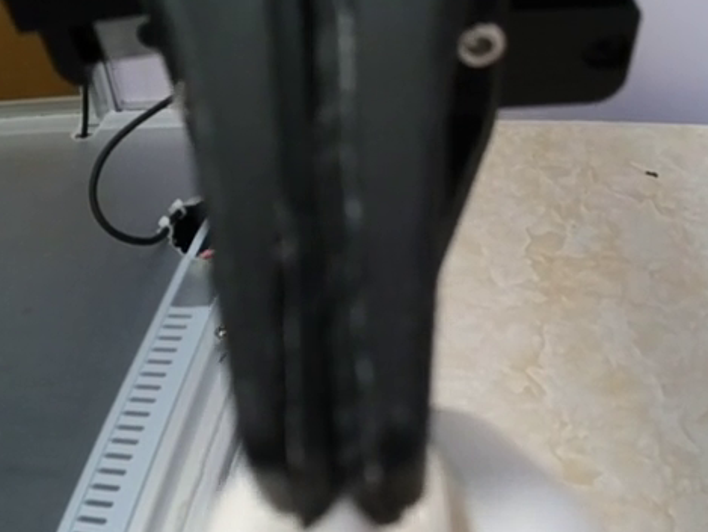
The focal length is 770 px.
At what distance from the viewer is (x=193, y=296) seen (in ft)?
1.728

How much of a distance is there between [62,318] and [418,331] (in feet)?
1.686

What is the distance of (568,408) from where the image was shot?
1.394ft

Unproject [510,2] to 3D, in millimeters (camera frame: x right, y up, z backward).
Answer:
(22, 36, -103)

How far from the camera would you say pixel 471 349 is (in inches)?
18.46

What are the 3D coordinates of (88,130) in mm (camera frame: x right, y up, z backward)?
(-264, 136, -738)

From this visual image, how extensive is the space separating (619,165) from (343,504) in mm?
616

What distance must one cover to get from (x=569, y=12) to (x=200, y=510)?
0.347 m

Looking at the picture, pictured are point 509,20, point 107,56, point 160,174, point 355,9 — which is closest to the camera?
point 355,9

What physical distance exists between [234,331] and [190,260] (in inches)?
20.52

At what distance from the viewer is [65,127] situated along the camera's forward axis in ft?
2.477

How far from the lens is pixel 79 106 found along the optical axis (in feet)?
2.578

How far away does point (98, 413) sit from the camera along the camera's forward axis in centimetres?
44.8

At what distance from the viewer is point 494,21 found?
0.308ft

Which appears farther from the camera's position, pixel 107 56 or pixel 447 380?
pixel 447 380

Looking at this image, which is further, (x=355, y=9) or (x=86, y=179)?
(x=86, y=179)

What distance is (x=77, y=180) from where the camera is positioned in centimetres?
66.9

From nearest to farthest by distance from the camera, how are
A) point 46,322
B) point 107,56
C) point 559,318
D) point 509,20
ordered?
point 509,20, point 107,56, point 559,318, point 46,322

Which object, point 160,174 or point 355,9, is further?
point 160,174

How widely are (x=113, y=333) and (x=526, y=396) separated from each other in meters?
0.272

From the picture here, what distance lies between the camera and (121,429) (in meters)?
0.435

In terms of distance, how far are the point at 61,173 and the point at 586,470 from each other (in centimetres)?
52.7

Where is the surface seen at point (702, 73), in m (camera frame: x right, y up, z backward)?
(0.329, 0.182, -0.685)
